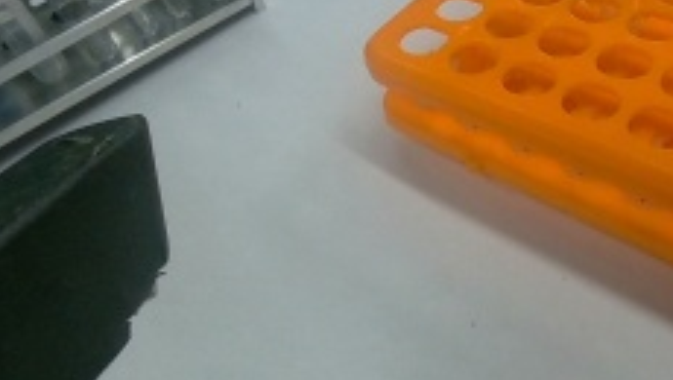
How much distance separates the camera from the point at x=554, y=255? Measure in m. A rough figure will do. 0.21 m
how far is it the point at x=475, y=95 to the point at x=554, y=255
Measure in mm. 61 mm
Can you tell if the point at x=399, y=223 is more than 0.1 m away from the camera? yes
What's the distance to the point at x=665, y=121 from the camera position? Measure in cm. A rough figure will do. 18 cm
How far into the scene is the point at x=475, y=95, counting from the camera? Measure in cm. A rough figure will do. 20 cm
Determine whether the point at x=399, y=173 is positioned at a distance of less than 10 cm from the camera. no
